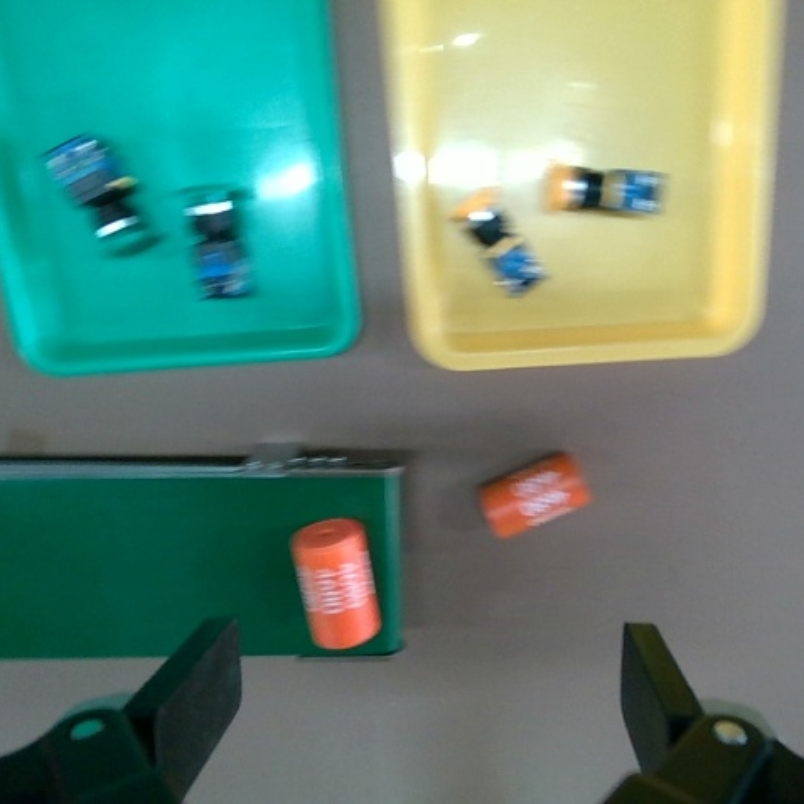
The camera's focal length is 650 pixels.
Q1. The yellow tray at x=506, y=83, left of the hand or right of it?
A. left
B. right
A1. B

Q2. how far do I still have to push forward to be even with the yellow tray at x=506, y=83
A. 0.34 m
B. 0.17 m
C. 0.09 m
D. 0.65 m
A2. A

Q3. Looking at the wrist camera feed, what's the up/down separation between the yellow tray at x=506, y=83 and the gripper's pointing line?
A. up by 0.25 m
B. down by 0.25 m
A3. A

